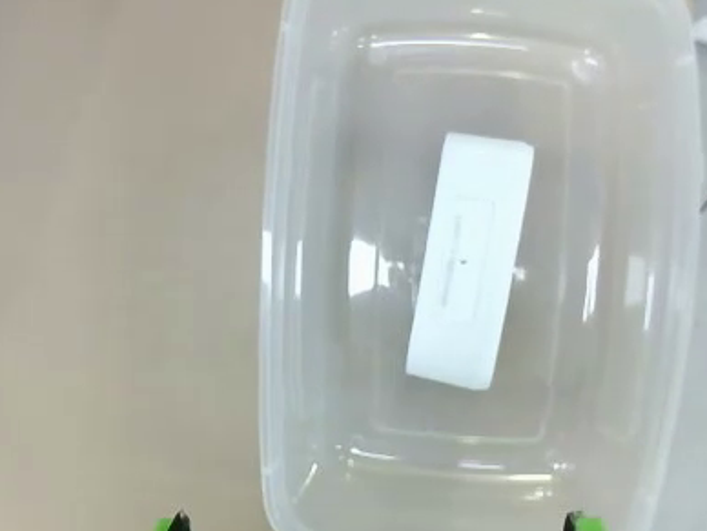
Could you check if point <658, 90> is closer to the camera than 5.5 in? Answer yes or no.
no
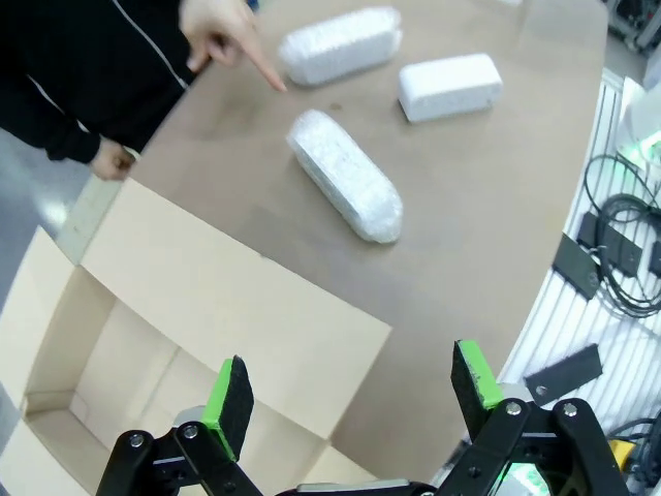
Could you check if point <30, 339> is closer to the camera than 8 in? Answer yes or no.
no
